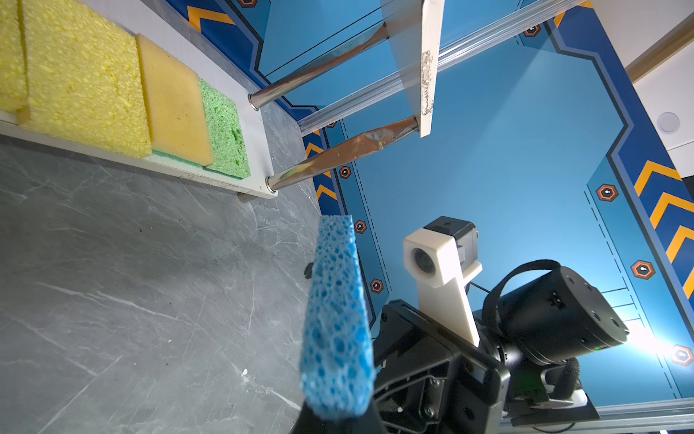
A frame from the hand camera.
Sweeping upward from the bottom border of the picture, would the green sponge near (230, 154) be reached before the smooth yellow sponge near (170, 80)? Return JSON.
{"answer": "yes"}
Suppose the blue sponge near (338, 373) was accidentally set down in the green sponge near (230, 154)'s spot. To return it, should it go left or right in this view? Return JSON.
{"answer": "right"}
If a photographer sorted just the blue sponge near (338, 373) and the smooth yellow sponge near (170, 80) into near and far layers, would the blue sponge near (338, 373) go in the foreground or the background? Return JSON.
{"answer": "the foreground"}
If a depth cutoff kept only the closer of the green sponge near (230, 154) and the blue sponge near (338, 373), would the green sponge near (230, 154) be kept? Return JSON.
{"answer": "no"}
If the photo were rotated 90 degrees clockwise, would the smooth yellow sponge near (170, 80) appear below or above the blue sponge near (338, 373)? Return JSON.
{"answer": "above"}
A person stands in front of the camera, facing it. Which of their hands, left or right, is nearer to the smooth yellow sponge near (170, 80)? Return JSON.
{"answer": "right"}
